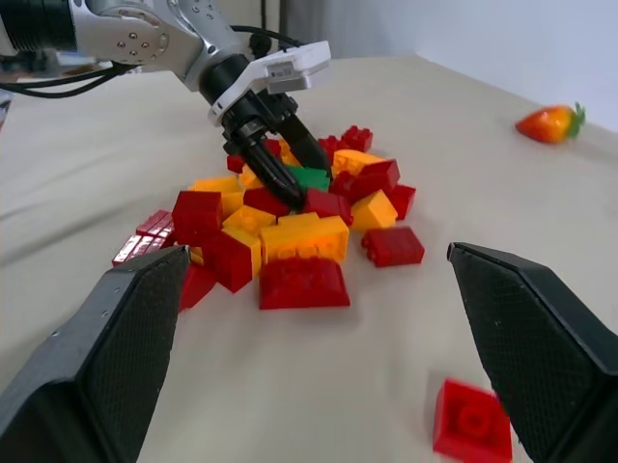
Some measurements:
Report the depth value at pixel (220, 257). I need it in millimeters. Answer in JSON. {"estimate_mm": 254}
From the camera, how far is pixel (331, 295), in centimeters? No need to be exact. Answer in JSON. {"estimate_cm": 25}
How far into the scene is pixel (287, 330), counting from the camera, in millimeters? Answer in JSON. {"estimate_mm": 246}
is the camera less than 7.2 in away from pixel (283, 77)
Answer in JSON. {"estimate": false}
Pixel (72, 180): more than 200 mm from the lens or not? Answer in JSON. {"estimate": true}
